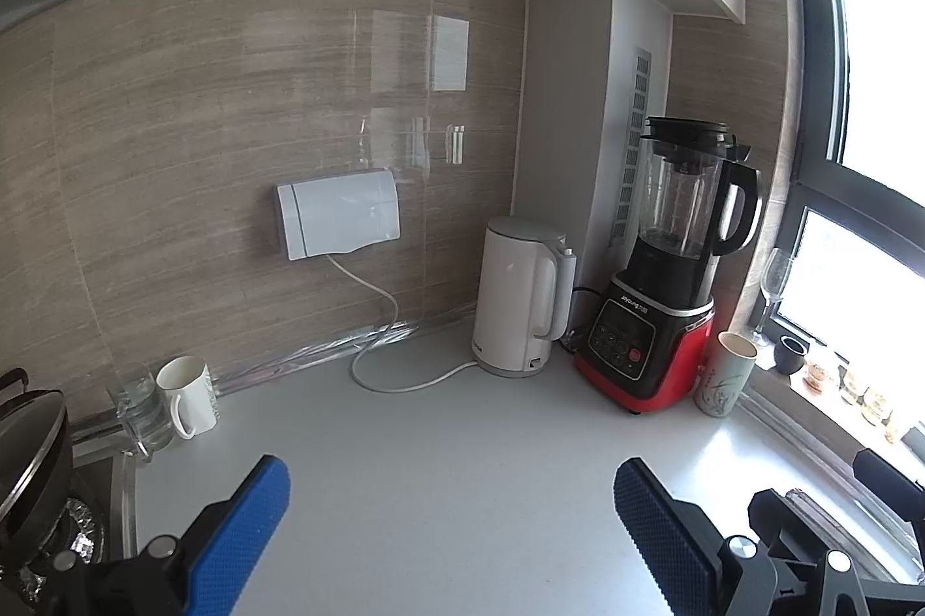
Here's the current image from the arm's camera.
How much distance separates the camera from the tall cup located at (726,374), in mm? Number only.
571
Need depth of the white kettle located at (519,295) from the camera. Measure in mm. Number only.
617
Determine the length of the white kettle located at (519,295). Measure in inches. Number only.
10.4
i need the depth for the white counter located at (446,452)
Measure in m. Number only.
0.552
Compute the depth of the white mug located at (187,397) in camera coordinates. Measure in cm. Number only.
49.4
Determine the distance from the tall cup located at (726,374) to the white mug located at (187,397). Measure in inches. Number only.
33.8
